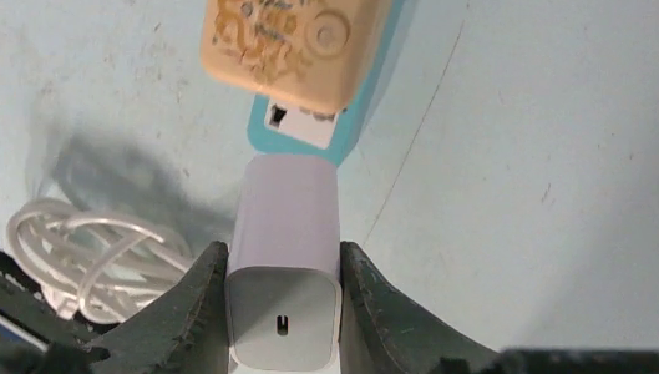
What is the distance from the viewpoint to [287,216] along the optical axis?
12.8 cm

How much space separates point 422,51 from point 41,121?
24.4cm

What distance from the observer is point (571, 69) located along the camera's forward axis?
0.24m

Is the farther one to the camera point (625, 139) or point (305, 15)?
point (625, 139)

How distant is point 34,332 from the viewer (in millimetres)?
418

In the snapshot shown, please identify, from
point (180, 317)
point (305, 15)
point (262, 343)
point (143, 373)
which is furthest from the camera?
point (305, 15)

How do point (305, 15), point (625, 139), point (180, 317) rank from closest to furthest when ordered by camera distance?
point (180, 317) < point (305, 15) < point (625, 139)

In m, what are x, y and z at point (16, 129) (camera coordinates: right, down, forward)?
(-0.209, -0.039, 0.341)

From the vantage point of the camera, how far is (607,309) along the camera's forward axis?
279 mm

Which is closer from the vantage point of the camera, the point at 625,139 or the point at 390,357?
the point at 390,357

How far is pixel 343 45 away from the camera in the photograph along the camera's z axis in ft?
0.56

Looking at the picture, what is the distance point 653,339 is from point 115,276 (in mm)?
307

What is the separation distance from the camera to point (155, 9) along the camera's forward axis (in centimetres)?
28.2

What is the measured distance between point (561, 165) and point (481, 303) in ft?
0.28

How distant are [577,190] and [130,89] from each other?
24.3 centimetres

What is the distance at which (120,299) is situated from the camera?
33.7cm

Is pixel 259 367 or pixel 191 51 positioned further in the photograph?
pixel 191 51

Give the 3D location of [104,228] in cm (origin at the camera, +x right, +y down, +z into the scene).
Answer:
(-14.3, 2.6, 32.9)

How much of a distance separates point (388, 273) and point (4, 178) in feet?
0.90

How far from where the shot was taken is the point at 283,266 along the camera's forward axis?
0.12m

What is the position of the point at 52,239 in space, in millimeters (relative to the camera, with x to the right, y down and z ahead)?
(-172, 33, 320)

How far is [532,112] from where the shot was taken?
0.25 meters

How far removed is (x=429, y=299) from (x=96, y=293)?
0.657 ft
